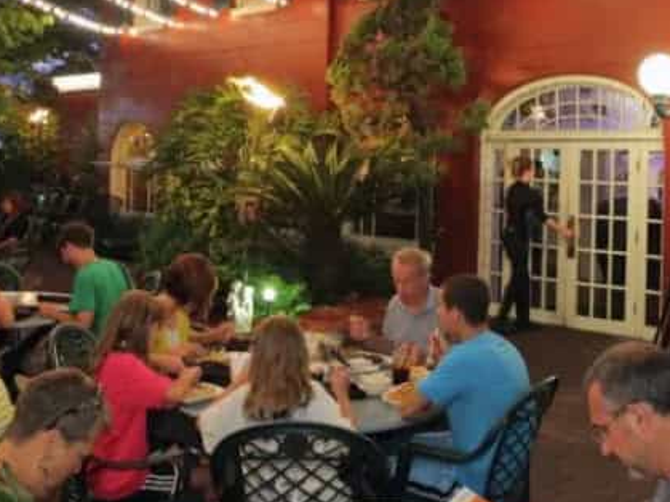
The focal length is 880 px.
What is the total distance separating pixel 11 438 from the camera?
2407 millimetres

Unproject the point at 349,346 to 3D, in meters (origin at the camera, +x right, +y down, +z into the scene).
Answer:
(0.10, 0.52, 5.10)

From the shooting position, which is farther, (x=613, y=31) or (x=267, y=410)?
(x=613, y=31)

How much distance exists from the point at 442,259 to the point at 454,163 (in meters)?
1.07

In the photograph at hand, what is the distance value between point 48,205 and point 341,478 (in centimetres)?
1464

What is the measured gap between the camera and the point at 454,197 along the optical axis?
378 inches

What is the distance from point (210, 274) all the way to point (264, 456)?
1.90 meters

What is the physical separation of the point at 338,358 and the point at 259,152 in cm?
526

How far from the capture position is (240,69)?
12.4m

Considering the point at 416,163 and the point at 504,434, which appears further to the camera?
the point at 416,163

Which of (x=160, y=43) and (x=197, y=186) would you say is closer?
(x=197, y=186)

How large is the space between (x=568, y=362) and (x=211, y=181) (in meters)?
4.38

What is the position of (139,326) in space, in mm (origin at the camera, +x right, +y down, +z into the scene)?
(-814, 304, 3898)

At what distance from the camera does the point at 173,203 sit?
34.0ft

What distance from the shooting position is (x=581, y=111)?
862cm

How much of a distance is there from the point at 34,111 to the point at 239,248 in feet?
43.1

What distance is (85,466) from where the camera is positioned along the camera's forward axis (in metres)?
3.62

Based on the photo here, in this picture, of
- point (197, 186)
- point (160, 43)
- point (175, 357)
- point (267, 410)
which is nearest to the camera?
point (267, 410)

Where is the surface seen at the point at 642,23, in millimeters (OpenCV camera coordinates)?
(2905, -2150, 7895)

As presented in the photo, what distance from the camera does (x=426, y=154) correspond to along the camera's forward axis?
8.97m

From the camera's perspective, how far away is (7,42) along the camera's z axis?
7721 mm

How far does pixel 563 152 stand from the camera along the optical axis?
8790mm

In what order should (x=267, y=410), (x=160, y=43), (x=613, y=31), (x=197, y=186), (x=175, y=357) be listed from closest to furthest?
(x=267, y=410), (x=175, y=357), (x=613, y=31), (x=197, y=186), (x=160, y=43)
